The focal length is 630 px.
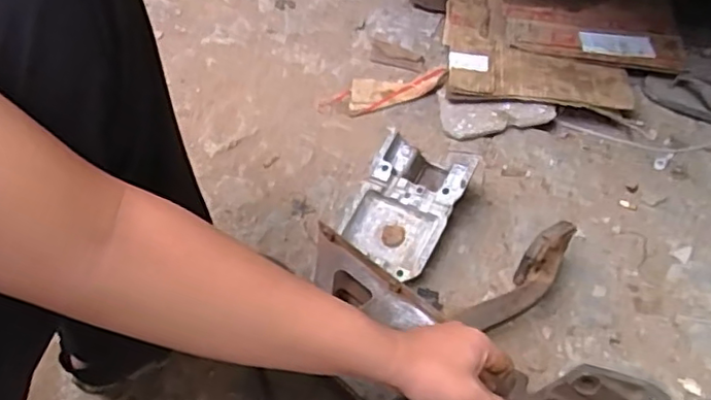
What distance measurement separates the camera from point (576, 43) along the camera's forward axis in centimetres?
109.6

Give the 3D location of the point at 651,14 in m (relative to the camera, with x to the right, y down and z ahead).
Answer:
(0.536, -0.335, 1.140)

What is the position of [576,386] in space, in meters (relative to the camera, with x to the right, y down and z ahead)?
(0.181, 0.153, 0.517)

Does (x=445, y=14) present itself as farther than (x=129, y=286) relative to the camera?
Yes

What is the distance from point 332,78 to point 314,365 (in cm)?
69.5

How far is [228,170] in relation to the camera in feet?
3.25

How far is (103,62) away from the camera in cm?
41.8

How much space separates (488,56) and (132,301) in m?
0.83

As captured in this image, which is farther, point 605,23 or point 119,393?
point 605,23

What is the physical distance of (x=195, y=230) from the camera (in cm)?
44.2

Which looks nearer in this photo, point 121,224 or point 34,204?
point 34,204

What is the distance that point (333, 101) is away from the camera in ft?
3.56

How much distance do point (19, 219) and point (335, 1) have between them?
39.70 inches

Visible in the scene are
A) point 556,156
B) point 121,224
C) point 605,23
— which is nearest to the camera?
point 121,224

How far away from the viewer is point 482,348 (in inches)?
21.86

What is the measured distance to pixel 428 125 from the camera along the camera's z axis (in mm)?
1055

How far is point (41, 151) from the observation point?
35.9 cm

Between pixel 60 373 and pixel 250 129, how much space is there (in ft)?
1.51

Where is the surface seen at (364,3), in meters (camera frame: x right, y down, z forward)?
(0.017, -0.391, 1.254)

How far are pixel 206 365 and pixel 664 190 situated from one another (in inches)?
28.01

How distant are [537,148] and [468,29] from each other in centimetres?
27.2

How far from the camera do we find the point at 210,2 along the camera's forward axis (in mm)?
1245

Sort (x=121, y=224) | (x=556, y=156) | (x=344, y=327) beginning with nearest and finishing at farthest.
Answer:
(x=121, y=224)
(x=344, y=327)
(x=556, y=156)
